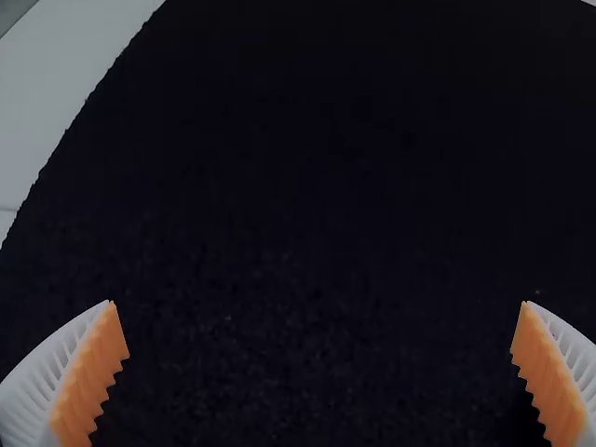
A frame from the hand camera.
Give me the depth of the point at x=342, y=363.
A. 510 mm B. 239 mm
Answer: B
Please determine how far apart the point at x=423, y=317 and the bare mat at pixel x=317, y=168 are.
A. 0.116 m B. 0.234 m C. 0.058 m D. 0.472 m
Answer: A
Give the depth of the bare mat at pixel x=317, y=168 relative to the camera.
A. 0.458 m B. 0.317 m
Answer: B
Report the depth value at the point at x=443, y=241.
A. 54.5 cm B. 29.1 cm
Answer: B
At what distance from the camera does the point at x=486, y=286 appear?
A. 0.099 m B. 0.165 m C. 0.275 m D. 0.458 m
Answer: C
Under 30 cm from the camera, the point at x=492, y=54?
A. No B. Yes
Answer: A
